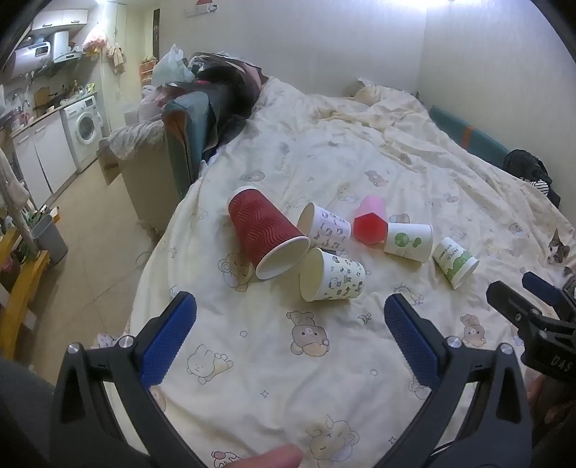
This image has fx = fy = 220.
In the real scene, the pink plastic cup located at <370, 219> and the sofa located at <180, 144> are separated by 455mm, point to point.
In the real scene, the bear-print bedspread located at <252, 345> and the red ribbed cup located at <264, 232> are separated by 144mm, point to point.
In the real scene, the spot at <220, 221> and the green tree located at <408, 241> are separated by 308mm, point to point.
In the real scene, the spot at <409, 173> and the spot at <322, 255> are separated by 530mm, point to point.
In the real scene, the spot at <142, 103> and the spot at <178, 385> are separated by 939mm, point to point.
